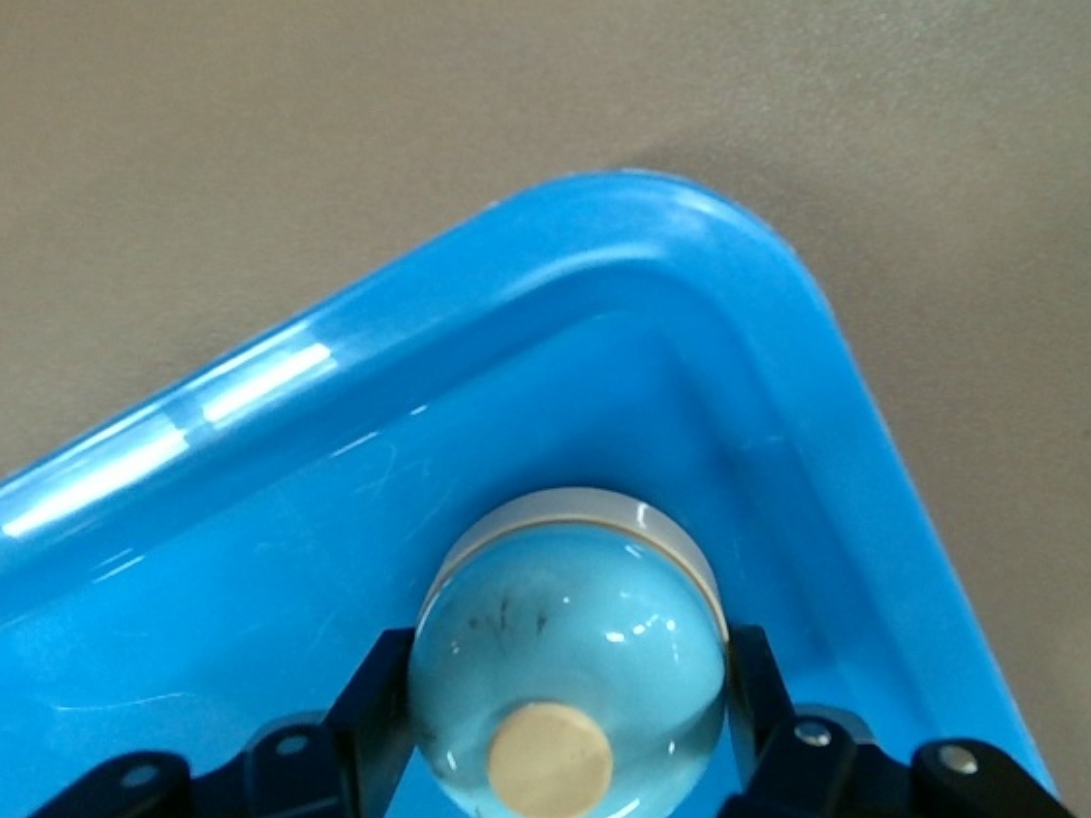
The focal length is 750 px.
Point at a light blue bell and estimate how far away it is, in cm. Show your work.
Pixel: (566, 677)
Edges: (409, 667), (727, 667)
Size in pixels = 727 - 409 = 318 px
Actual size ≈ 5.6 cm
Distance = focal length · actual size / size in pixels = 750 · 5.6 / 318 = 13.2 cm
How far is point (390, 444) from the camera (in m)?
0.153
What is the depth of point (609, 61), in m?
0.140
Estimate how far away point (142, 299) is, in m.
0.152
